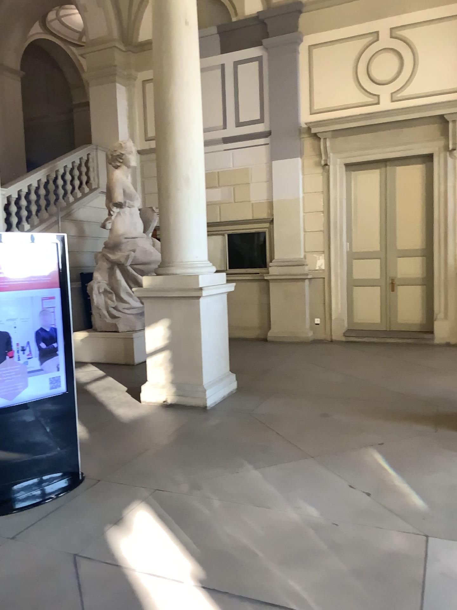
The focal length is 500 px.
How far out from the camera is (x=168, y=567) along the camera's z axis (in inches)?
103

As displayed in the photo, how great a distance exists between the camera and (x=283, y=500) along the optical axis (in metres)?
3.26

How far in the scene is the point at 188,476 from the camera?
3.68 m

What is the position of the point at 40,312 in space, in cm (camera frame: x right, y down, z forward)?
(-132, 10, 358)

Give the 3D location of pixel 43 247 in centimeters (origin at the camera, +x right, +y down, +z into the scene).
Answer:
(-129, -35, 354)

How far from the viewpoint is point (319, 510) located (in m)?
3.12

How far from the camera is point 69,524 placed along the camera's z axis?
3.06 metres

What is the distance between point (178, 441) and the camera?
4.43 m

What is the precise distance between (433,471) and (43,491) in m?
2.72

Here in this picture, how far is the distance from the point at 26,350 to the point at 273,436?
7.31 feet

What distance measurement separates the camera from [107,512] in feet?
10.5

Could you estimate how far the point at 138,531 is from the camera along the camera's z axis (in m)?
2.94

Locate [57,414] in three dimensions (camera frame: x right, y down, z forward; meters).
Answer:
(-1.21, 0.83, 3.59)

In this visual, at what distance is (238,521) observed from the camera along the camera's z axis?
302cm

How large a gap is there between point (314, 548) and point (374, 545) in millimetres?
320
